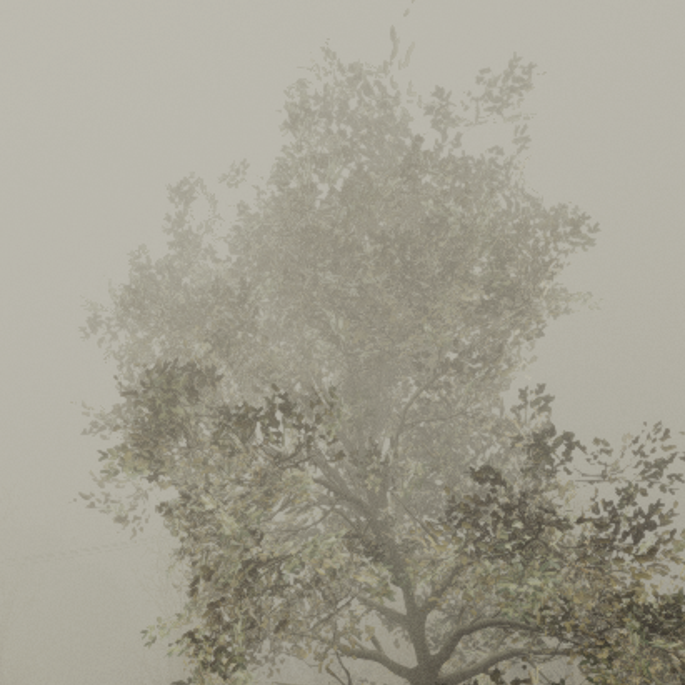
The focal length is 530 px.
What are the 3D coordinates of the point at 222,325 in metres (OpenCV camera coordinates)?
(-2.24, -0.26, 9.67)

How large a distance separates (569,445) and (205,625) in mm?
6010

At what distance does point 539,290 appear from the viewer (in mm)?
10463

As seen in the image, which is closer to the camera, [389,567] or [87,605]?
[389,567]

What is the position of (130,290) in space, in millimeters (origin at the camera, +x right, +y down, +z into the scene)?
(-4106, -963, 9984)

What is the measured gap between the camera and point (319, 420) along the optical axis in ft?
22.8

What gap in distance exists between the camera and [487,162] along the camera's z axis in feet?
38.1

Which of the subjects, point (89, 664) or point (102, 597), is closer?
point (89, 664)

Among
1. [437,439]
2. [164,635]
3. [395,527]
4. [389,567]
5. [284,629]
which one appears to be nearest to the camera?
[164,635]

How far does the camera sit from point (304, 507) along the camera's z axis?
10722 millimetres

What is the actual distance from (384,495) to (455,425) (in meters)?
2.59

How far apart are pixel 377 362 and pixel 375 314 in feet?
5.87

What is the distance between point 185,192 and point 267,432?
699 centimetres

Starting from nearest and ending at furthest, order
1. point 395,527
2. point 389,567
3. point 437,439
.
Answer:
1. point 389,567
2. point 395,527
3. point 437,439

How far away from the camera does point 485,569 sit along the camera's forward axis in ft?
28.0

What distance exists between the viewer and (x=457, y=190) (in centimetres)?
1199

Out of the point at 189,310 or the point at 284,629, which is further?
the point at 189,310

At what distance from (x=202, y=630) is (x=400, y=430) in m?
6.03

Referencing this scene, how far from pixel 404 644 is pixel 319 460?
18.2 metres

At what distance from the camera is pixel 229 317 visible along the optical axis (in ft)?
32.9

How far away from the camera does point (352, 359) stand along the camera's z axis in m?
12.8
